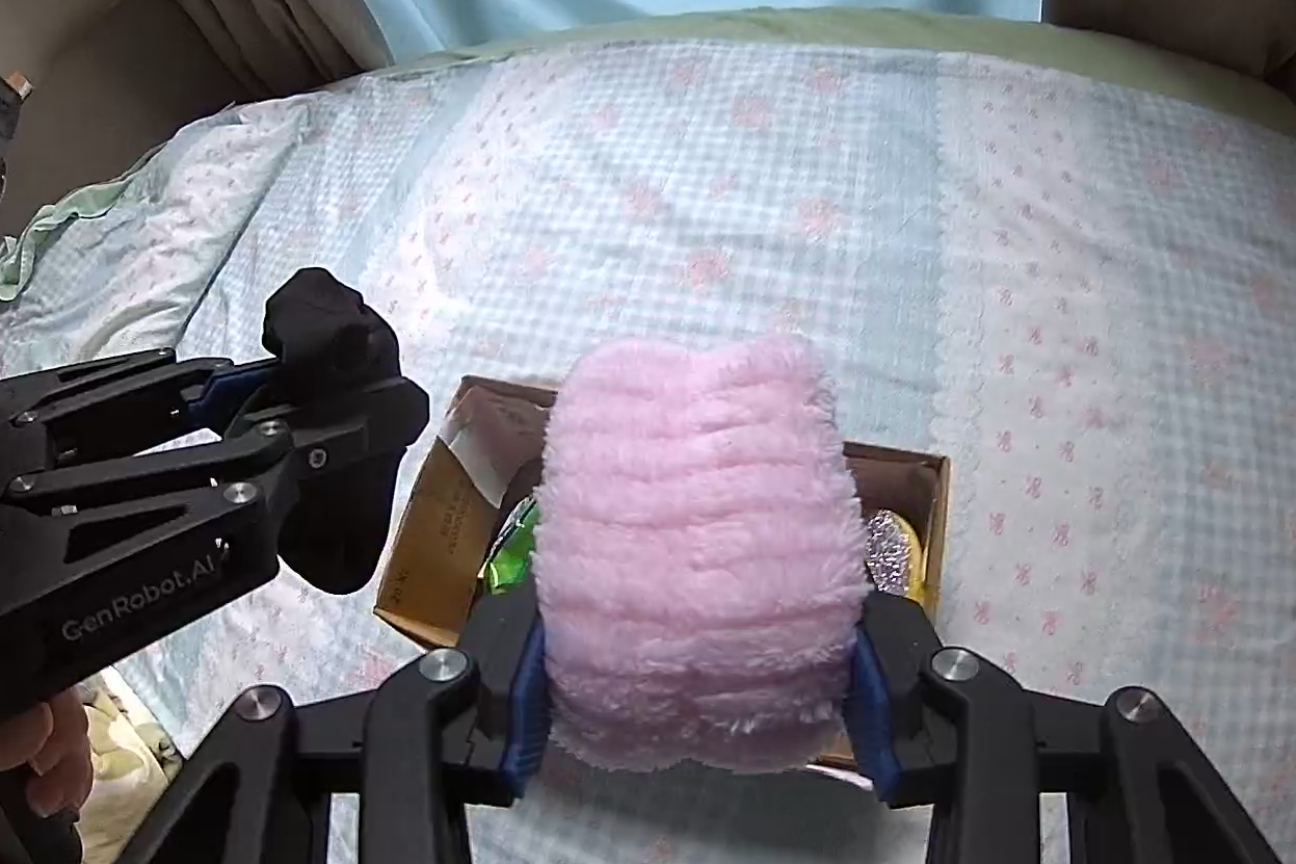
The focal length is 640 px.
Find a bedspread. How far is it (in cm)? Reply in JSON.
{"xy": [1127, 303], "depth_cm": 43.3}
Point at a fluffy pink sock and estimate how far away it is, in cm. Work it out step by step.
Position in the image: (699, 537)
Endpoints: (534, 559), (862, 551)
Size in the image = sqrt((862 - 534)^2 + (559 - 551)^2) = 328 px
Real size: about 5.2 cm
Distance = focal length * real size / size in the image = 640 * 5.2 / 328 = 10.1 cm
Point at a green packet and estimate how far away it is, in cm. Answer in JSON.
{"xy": [509, 555], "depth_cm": 38.9}
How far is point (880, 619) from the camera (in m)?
0.091
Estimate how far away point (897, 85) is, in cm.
60.1
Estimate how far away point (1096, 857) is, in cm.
4.9
